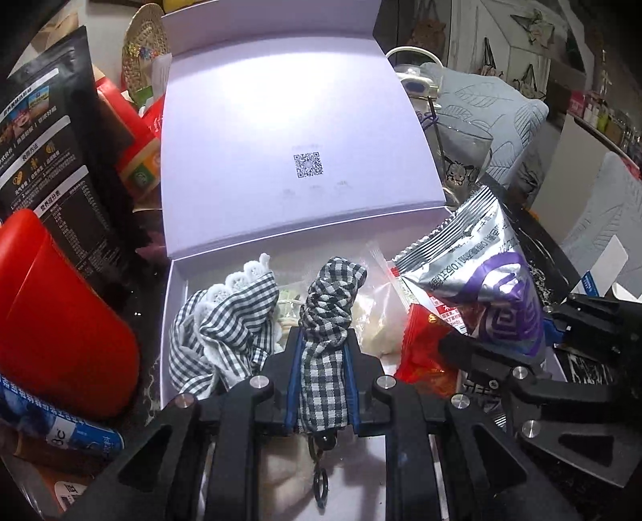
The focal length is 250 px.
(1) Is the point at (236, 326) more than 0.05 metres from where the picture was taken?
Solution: Yes.
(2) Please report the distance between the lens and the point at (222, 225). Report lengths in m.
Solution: Approximately 0.155 metres.
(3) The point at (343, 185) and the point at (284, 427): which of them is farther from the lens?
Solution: That would be the point at (343, 185).
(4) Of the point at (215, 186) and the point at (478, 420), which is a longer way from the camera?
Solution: The point at (215, 186), it's more distant.
